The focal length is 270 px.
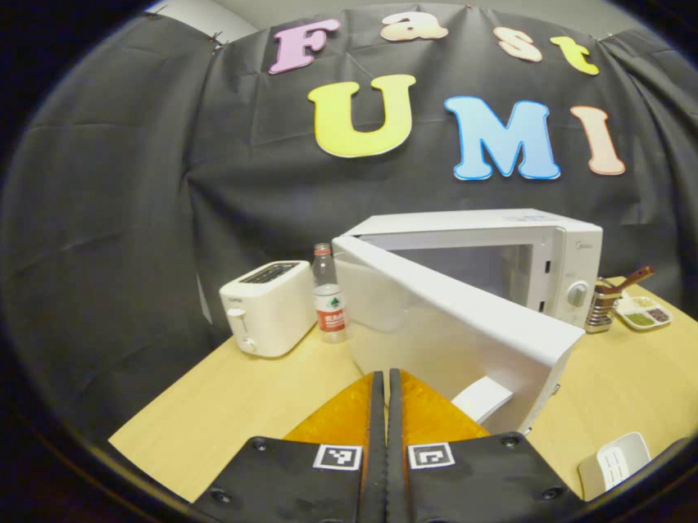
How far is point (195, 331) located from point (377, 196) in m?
0.813

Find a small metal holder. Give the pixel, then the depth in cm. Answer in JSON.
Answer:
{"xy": [604, 305], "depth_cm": 33.4}

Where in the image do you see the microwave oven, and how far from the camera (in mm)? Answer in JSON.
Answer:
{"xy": [515, 262], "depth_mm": 402}

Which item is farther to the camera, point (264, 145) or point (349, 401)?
point (264, 145)

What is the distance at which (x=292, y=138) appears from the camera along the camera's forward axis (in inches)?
28.96

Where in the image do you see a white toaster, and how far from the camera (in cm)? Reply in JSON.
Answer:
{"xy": [267, 307], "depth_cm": 49.2}

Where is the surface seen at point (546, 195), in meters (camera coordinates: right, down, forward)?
(0.585, -0.227, 0.599)

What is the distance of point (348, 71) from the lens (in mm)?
664

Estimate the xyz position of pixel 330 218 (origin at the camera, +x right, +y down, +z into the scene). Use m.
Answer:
(-0.057, -0.144, 0.775)

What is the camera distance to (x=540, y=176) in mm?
591

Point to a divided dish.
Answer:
(643, 313)

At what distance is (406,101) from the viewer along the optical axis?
639 mm

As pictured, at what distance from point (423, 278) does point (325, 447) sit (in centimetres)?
15.0

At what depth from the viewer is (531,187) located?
610 millimetres

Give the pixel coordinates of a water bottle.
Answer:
(328, 295)

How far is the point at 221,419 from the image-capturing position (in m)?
0.325

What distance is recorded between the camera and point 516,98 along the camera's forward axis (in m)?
0.551

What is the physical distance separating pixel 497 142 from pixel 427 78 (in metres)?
0.331

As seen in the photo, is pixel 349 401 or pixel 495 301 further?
pixel 495 301

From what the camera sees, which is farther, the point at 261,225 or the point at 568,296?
the point at 261,225

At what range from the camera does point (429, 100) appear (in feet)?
2.071

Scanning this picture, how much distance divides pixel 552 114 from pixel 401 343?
3.026ft

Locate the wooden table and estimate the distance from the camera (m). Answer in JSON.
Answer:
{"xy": [253, 401], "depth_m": 0.379}
